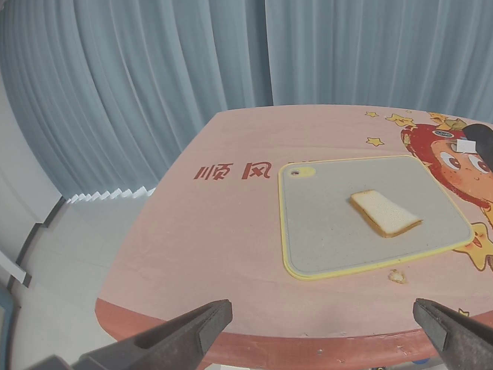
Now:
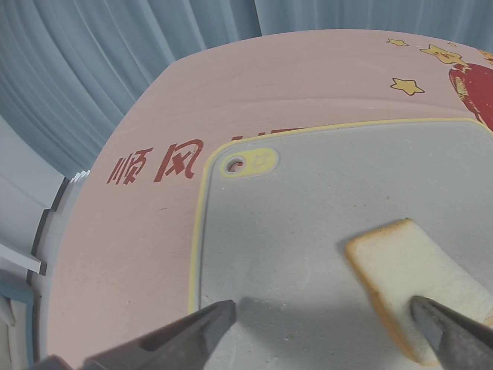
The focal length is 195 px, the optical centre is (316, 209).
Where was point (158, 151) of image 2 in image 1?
[238, 165]
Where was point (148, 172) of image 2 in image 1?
[235, 174]
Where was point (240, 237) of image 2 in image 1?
[303, 198]
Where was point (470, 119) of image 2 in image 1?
[408, 155]
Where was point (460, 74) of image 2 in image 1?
[408, 132]
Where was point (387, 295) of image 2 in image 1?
[367, 209]
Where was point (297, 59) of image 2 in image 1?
[313, 125]
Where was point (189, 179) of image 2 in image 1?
[267, 178]
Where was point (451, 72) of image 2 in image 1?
[403, 131]
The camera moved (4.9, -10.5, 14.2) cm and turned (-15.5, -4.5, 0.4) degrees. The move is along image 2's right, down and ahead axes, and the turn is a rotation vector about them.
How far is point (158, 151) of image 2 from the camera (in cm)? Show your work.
Match in image 1: (238, 165)
Lens distortion: too large to triangulate
Depth ~ 16.4 cm
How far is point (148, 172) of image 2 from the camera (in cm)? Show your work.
Match in image 1: (235, 174)
Lens distortion: too large to triangulate
Depth ~ 15.2 cm
